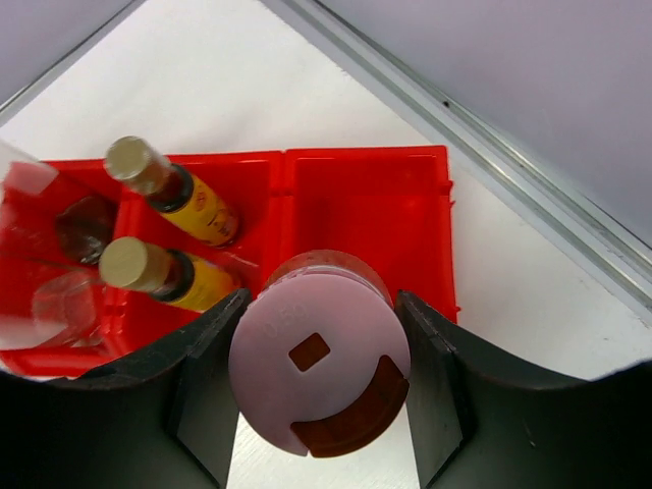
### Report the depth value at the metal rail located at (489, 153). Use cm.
37.5 cm.

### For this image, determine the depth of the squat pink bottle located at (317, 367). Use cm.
9.8 cm.

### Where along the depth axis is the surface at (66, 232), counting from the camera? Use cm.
31.6 cm.

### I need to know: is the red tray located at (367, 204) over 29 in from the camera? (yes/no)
No.

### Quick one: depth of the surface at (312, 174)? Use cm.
31.1 cm.

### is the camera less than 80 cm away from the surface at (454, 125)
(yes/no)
Yes.

